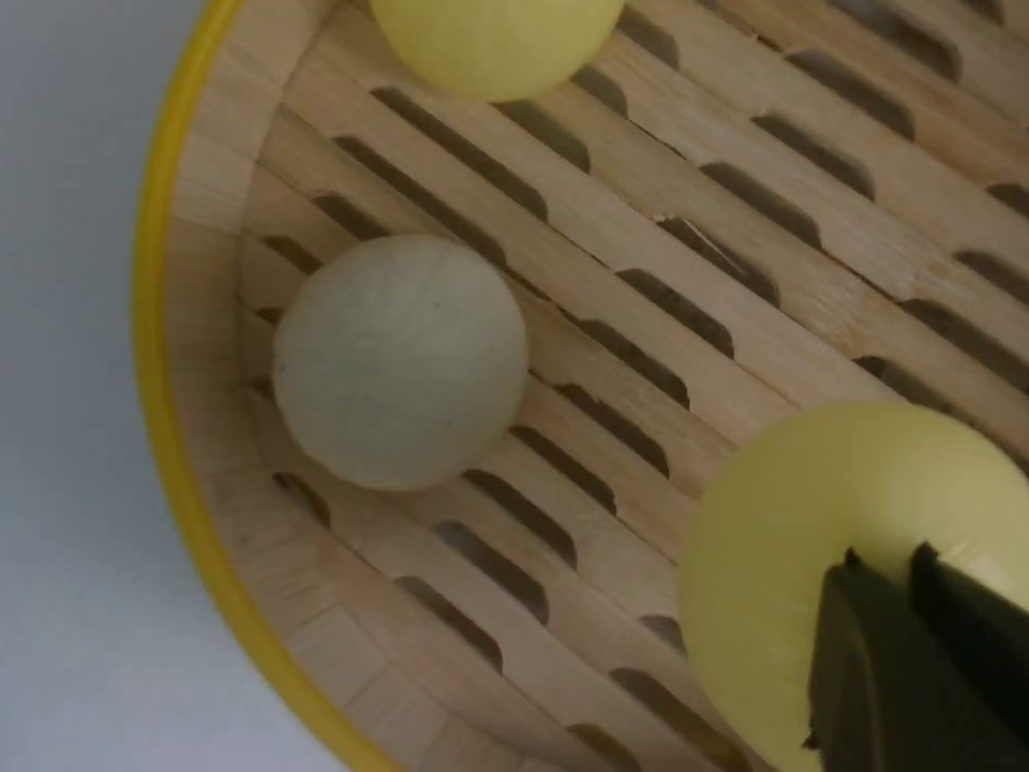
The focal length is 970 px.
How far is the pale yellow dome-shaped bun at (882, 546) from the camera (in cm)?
12.4
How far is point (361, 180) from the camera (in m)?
0.222
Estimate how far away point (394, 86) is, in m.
0.222
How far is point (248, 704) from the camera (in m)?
0.252
